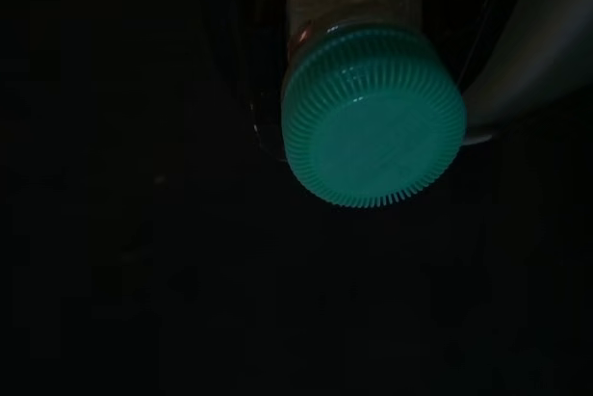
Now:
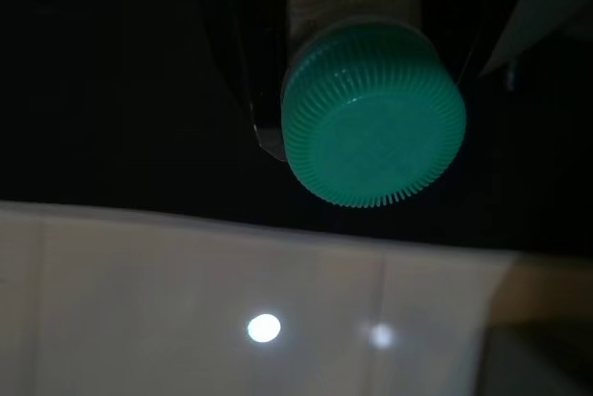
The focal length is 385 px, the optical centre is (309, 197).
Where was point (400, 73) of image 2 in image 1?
on the gripper
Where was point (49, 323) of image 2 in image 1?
out of view
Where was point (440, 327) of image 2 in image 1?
out of view
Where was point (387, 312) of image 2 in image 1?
out of view
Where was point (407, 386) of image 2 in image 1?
out of view
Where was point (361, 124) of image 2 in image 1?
on the gripper
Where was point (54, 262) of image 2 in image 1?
out of view
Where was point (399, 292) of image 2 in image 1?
out of view
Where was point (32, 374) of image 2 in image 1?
out of view
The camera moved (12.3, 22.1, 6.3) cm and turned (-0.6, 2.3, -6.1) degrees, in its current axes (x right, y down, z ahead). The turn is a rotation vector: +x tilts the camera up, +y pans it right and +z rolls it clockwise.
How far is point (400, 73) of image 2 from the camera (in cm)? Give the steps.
Same point in image 1: it moves with the camera, so can't triangulate
Depth by eye: about 6.3 cm
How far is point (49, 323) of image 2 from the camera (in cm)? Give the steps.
Same point in image 1: out of view, so can't triangulate
Depth by eye: about 45.6 cm
